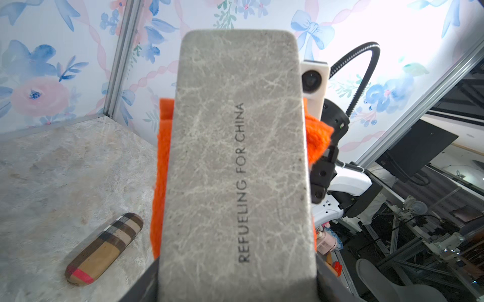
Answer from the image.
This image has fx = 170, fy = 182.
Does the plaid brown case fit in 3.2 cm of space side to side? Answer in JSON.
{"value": false}
